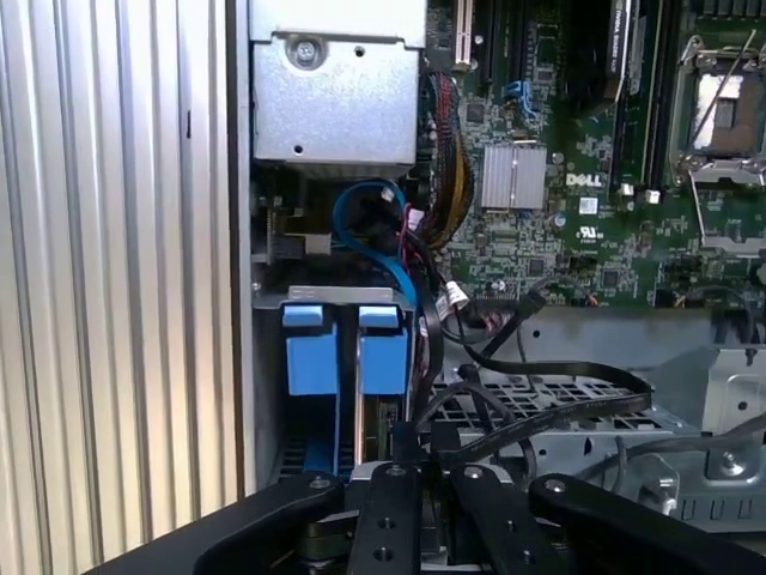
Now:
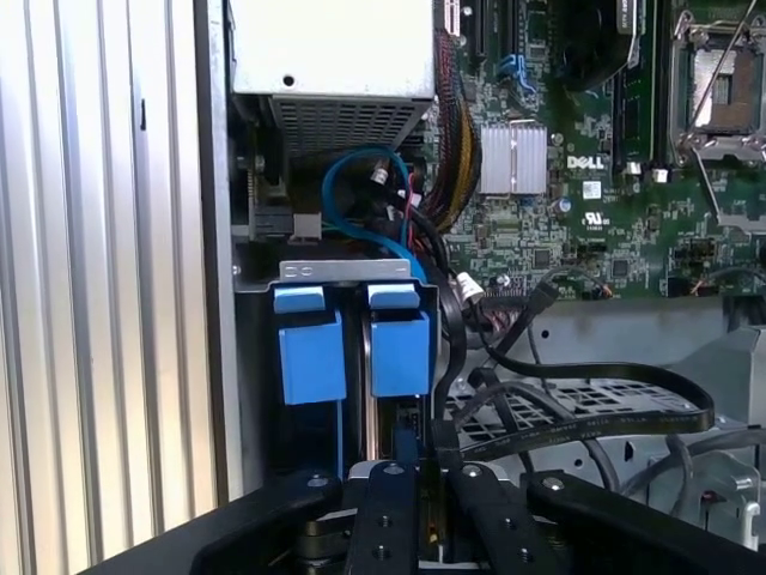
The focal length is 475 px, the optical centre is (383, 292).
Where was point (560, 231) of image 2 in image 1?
[555, 243]
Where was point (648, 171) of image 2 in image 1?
[641, 192]
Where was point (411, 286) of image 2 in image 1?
[393, 309]
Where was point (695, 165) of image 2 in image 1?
[689, 188]
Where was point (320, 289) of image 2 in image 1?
[319, 309]
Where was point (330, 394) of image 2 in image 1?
[326, 390]
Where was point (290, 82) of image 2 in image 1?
[299, 150]
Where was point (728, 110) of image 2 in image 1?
[730, 133]
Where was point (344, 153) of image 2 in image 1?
[353, 181]
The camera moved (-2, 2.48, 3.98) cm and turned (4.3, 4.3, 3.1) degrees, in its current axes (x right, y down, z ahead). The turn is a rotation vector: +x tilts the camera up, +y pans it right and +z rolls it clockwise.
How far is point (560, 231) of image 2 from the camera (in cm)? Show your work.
In image 1: (555, 243)
Lens distortion: small
Corrected for the turn = (555, 243) rotated by (-4.3, -4.3, -3.1) degrees = (513, 272)
Parallax in x = 513 − 560 = -47 px
Pixels from centre = 513 − 383 = 130 px
Depth = (focal length × move right − pixels from centre × move ahead) / parallax = (475 × (-2) − 130 × 3.98) / (-47) = (-950 − 517.4) / (-47) = -1467.4 / (-47) = 31.2 cm
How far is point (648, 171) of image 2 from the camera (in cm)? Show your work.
In image 1: (641, 192)
Lens distortion: small
Corrected for the turn = (641, 192) rotated by (-4.3, -4.3, -3.1) degrees = (589, 219)
Parallax in x = 589 − 648 = -59 px
Pixels from centre = 589 − 383 = 206 px
Depth = (focal length × move right − pixels from centre × move ahead) / parallax = (475 × (-2) − 206 × 3.98) / (-59) = (-950 − 819.88) / (-59) = -1769.88 / (-59) = 30.0 cm
